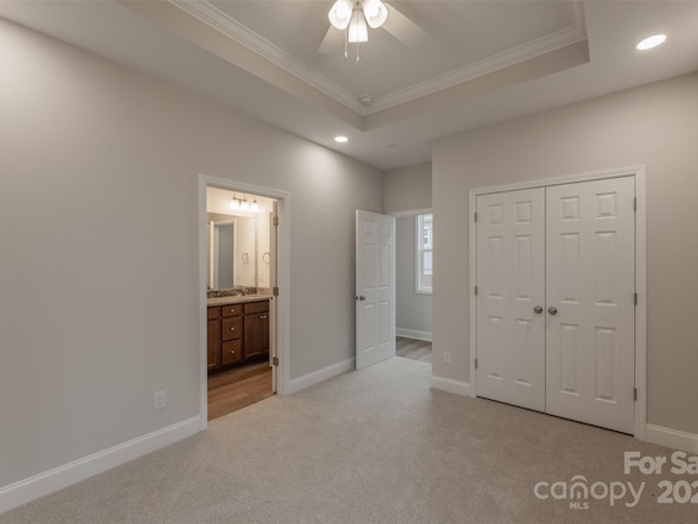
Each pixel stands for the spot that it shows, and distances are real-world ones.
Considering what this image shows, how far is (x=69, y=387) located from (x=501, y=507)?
2.62 m

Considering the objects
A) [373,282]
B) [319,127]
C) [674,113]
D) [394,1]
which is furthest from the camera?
[373,282]

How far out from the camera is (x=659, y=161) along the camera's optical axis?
2.50m

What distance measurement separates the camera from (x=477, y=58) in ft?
8.55

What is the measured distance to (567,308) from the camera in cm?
289

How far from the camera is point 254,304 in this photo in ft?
15.3

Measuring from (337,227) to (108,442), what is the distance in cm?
280

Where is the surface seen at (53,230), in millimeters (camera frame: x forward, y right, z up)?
(2116, -1738, 188)

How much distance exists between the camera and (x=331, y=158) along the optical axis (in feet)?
13.3

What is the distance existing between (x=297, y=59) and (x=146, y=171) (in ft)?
4.53

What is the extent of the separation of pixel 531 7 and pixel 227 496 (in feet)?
11.1

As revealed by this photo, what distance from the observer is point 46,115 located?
210cm

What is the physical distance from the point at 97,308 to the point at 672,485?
372 centimetres

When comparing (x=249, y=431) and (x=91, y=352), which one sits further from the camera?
(x=249, y=431)

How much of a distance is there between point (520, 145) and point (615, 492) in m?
2.65

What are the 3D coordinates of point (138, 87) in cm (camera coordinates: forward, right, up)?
(248, -146, 121)

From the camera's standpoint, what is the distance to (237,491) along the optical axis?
2087 millimetres

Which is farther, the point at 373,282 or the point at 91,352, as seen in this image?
the point at 373,282

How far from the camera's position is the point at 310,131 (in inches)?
139

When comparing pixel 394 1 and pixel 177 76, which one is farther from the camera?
pixel 177 76

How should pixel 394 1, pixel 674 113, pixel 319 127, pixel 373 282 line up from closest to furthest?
pixel 394 1 < pixel 674 113 < pixel 319 127 < pixel 373 282

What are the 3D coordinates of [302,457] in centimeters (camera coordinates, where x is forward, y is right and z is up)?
(243, -32, -134)

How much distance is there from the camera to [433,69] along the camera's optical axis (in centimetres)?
276
